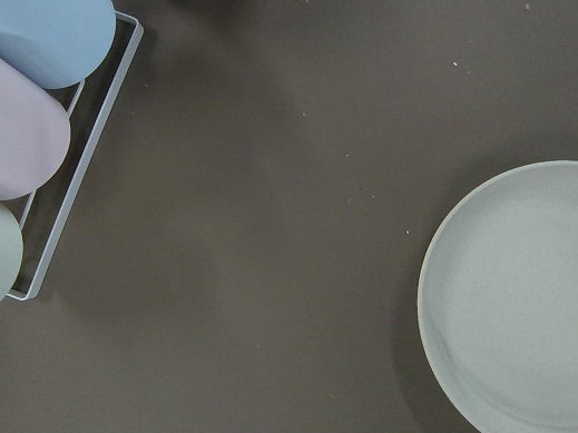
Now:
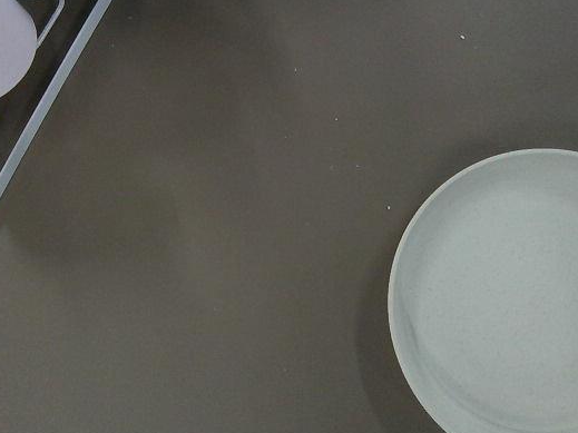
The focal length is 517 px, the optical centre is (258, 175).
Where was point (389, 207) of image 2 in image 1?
[407, 231]
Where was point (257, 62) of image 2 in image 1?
[267, 111]
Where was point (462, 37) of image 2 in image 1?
[455, 63]
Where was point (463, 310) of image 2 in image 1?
[490, 320]
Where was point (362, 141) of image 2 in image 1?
[374, 173]
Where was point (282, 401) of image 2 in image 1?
[331, 426]
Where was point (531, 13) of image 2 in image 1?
[517, 33]
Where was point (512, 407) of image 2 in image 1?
[549, 407]
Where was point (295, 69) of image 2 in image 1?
[303, 113]
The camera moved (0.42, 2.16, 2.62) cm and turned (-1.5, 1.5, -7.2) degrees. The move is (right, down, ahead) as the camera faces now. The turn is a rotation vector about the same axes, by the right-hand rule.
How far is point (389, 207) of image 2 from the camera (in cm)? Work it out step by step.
Same point in image 1: (407, 231)
Lens distortion: small
Corrected for the turn = (407, 231) rotated by (1.5, -1.5, 7.2) degrees = (385, 234)
Disparity in y = 234 - 207 = 27 px
Pixels from centre = 234 - 175 = 59 px
Depth = (focal length · move down - pixels from centre · move ahead) / disparity = (517 · 2.16 - 59 · 2.62) / 27 = (1116.72 - 154.58) / 27 = 962.14 / 27 = 35.6 cm
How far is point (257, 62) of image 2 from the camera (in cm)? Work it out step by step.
Same point in image 1: (267, 111)
Lens distortion: small
Corrected for the turn = (267, 111) rotated by (1.5, -1.5, 7.2) degrees = (262, 98)
Disparity in y = 98 - 62 = 36 px
Pixels from centre = 98 - 175 = -77 px
Depth = (focal length · move down - pixels from centre · move ahead) / disparity = (517 · 2.16 - (-77) · 2.62) / 36 = (1116.72 - (-201.74)) / 36 = 1318.46 / 36 = 36.6 cm
